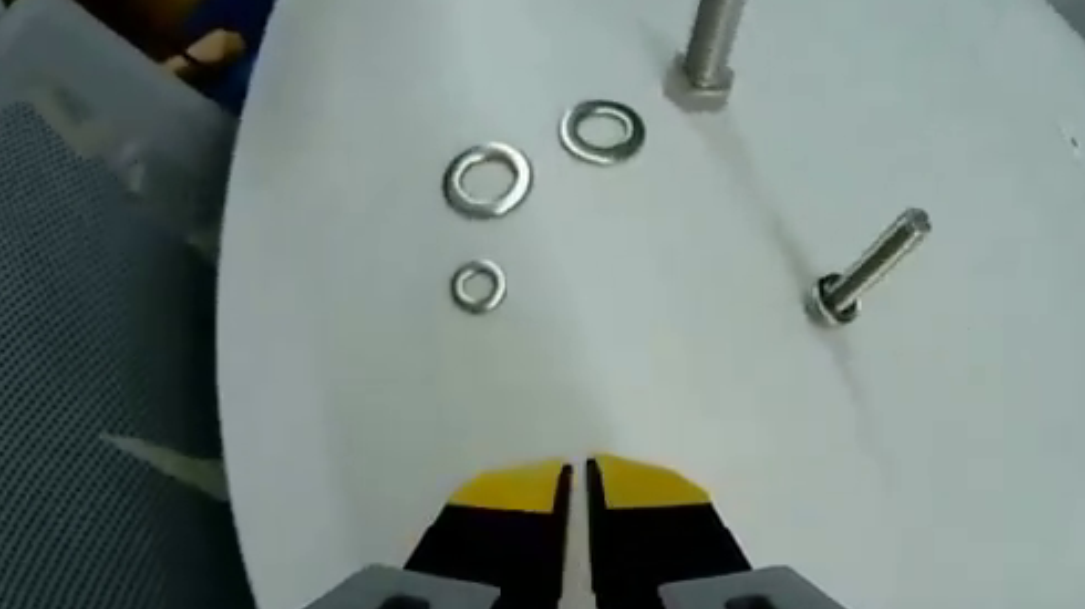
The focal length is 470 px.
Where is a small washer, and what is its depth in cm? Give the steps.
Location: (594, 109)
Edge pixels: (561, 132), (643, 132)
Size in pixels = 643 - 561 = 82 px
True size ~ 3.5 cm
Distance from the camera = focal length * true size / size in pixels = 470 * 3.5 / 82 = 20.1 cm
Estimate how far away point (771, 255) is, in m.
0.164
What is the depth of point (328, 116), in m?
0.213
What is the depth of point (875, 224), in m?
0.170
